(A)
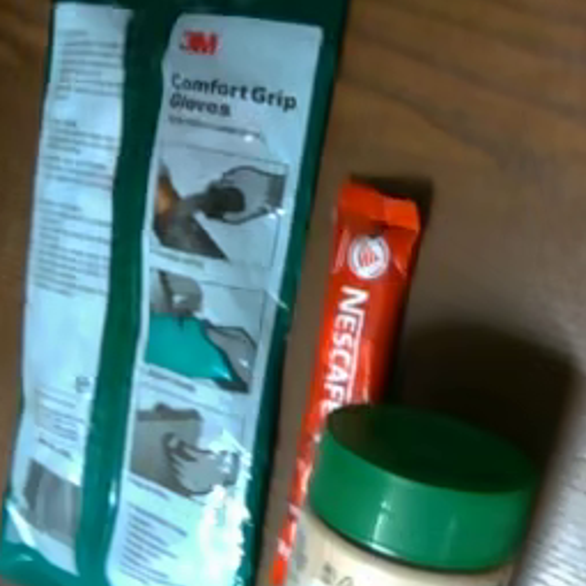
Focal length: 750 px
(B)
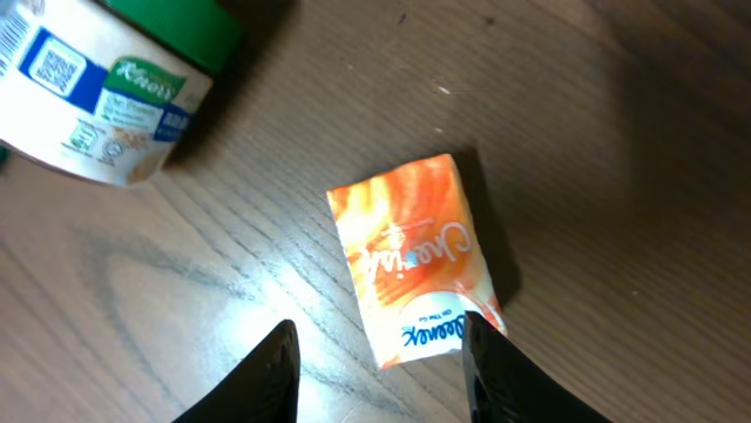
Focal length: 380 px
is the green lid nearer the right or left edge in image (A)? Right.
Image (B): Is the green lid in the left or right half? Left.
